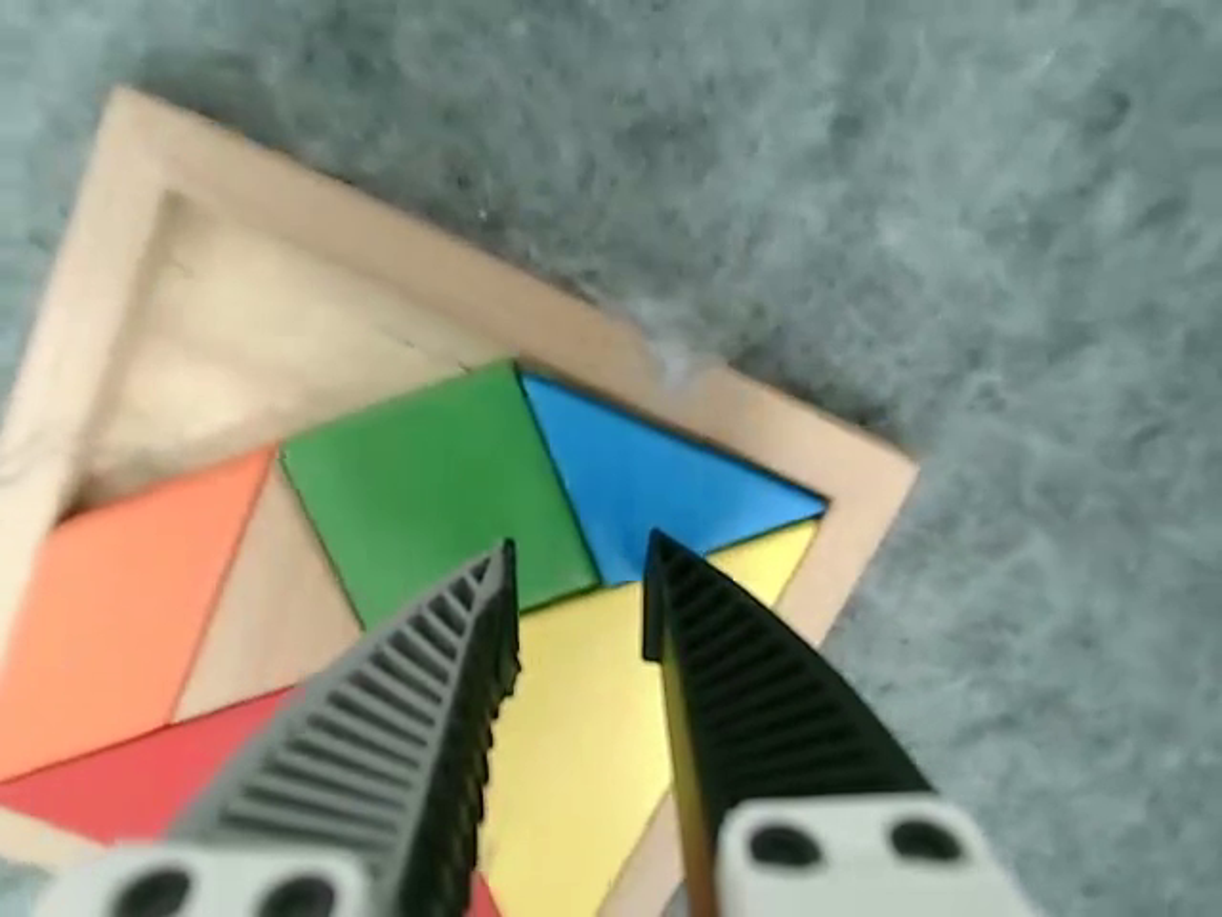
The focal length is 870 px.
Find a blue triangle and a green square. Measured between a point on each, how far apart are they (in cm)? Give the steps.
Blue triangle: at (650, 488), depth ≈ 12.6 cm
Green square: at (430, 488), depth ≈ 12.4 cm
Gap across the image ≈ 3.2 cm
Depth gap = 12.6 - 12.4 = 0.2 cm
Straight-line distance = sqrt(gap across the image^2 + depth gap^2) = sqrt(3.2^2 + 0.2^2) = 3.2 cm
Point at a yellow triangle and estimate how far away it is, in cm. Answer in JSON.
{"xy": [575, 734], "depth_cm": 13.5}
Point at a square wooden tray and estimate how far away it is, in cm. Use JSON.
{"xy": [730, 405], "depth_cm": 12.4}
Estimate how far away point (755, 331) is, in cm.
12.8
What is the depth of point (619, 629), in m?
0.130
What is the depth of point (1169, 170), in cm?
12.1
